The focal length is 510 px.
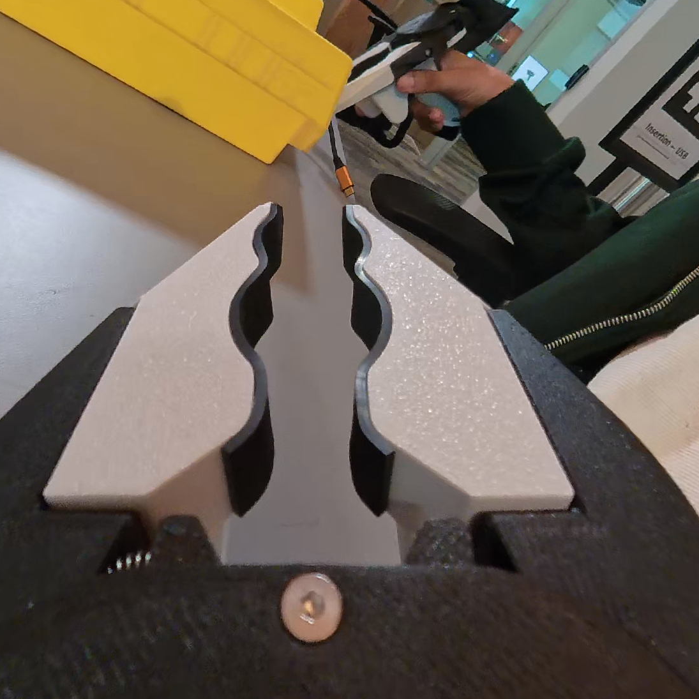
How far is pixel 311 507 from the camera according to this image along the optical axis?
8.03 inches

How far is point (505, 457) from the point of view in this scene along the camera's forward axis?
0.242 feet

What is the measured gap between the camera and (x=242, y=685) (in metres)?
0.051

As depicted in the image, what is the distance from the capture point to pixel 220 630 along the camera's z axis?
0.054 metres

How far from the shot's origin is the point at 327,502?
0.694 feet

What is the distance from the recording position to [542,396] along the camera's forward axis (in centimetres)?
8.2

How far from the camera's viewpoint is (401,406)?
79 millimetres

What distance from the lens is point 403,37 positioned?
0.456 metres

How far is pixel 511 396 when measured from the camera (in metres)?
0.082
